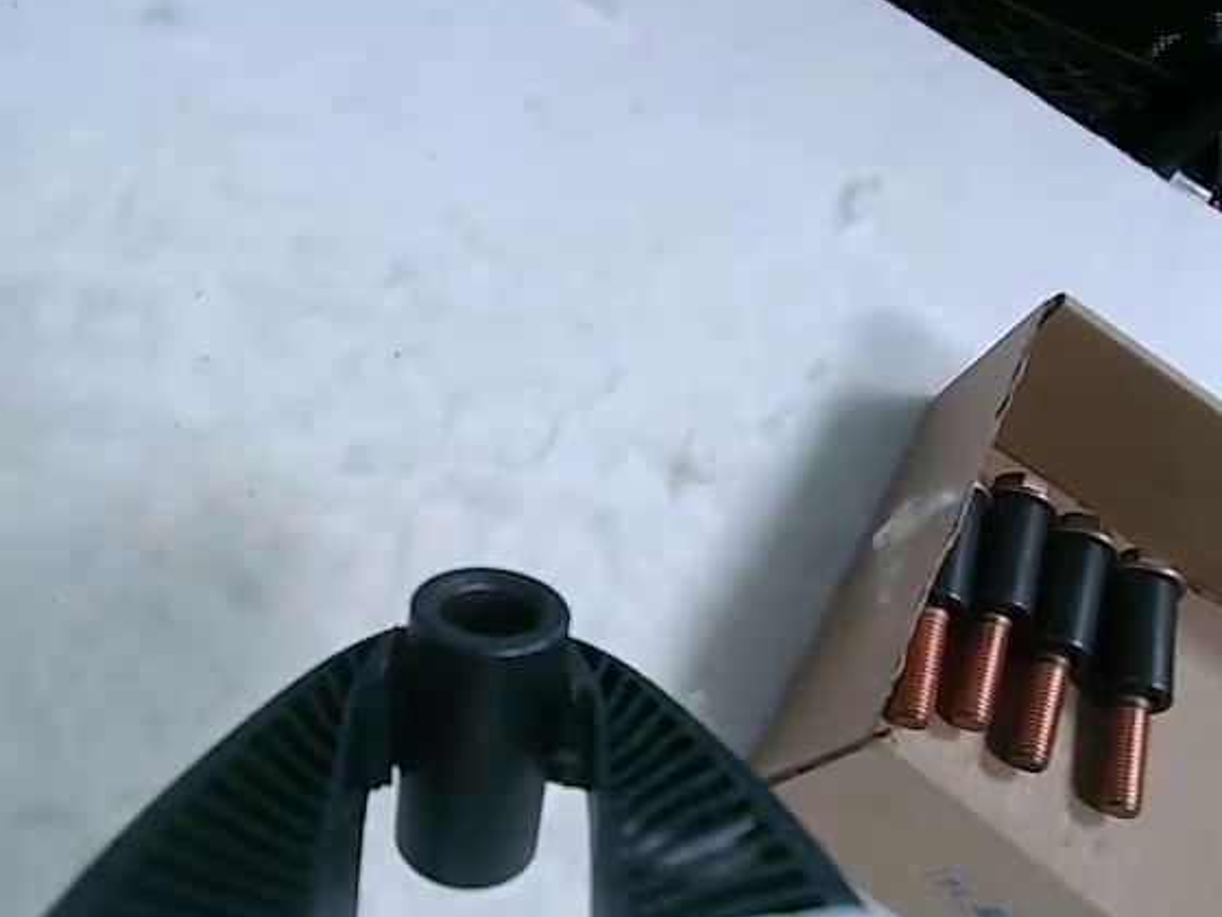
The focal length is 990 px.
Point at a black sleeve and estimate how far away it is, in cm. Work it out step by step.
Location: (481, 734)
Edges: (493, 570), (493, 885)
Apparent span = 885 - 570 = 315 px
Physical span ≈ 4.1 cm
Depth = focal length · physical span / apparent span = 990 · 4.1 / 315 = 12.9 cm
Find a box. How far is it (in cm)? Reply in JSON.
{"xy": [852, 667], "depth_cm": 20.9}
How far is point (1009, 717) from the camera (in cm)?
24.4
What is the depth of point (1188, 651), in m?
0.274
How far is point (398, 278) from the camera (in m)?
0.262
